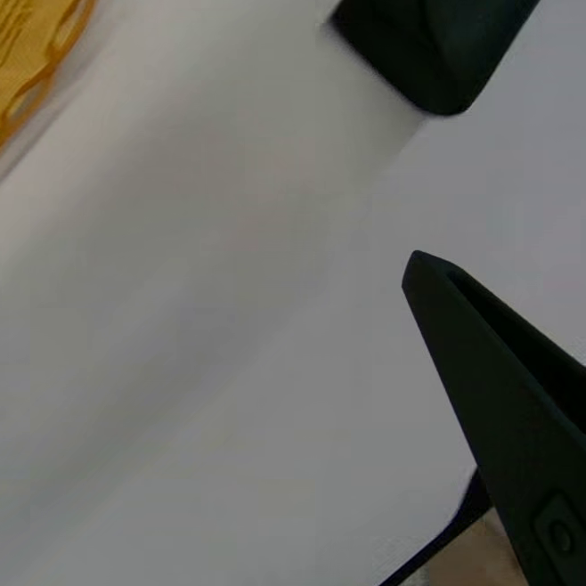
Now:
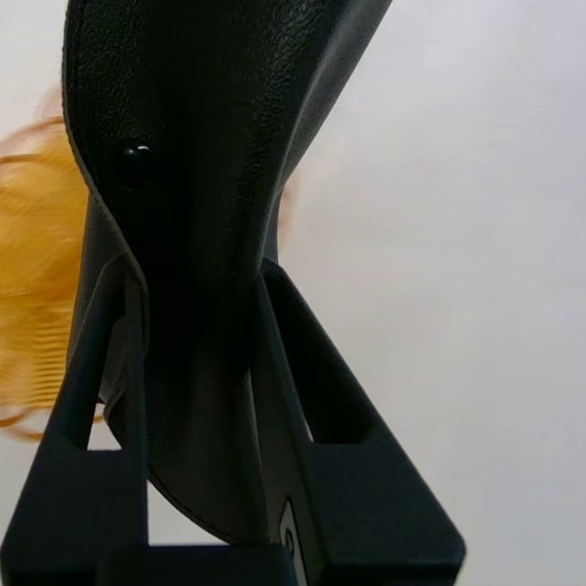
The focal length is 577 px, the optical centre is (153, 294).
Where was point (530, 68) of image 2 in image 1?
out of view
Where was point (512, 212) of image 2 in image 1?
out of view
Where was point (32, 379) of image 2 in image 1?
out of view
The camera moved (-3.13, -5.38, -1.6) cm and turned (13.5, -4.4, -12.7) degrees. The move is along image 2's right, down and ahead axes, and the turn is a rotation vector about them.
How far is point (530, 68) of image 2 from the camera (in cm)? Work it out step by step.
Same point in image 1: out of view, so can't triangulate
Depth by eye ≈ 28.6 cm
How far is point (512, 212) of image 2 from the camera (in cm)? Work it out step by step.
Same point in image 1: out of view, so can't triangulate
Depth by eye ≈ 29.0 cm
